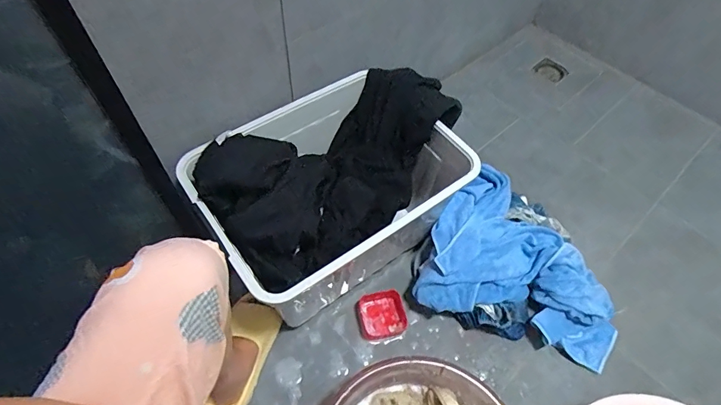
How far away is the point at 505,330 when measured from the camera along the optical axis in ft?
2.657

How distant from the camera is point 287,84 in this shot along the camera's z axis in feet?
2.691

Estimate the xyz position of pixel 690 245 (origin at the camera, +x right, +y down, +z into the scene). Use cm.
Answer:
(75.2, 9.9, 95.2)

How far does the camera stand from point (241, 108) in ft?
2.645

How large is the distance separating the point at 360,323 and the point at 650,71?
3.516 ft

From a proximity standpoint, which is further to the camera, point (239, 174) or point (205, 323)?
point (239, 174)

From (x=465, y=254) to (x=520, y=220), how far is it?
0.215 meters

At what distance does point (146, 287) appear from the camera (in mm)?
378

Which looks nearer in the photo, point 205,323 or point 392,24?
point 205,323

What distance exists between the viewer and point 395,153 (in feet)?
2.545

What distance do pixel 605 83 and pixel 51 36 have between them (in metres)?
1.336

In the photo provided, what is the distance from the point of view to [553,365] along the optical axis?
80.7 cm

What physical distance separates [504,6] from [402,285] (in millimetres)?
802

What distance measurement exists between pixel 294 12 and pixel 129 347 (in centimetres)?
56.6

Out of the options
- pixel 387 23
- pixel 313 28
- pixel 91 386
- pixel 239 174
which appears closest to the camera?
pixel 91 386

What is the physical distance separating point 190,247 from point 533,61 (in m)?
1.219

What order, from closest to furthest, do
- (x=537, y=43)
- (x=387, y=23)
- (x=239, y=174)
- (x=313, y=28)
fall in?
(x=239, y=174) < (x=313, y=28) < (x=387, y=23) < (x=537, y=43)

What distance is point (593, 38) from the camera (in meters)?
1.256

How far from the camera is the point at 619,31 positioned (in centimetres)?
118.4

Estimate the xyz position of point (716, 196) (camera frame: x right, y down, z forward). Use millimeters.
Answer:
(889, -14, 1044)

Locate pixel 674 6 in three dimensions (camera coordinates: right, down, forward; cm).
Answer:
(78.9, -49.2, 105.1)

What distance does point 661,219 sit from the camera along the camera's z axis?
38.99 inches

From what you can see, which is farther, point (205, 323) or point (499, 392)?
point (499, 392)
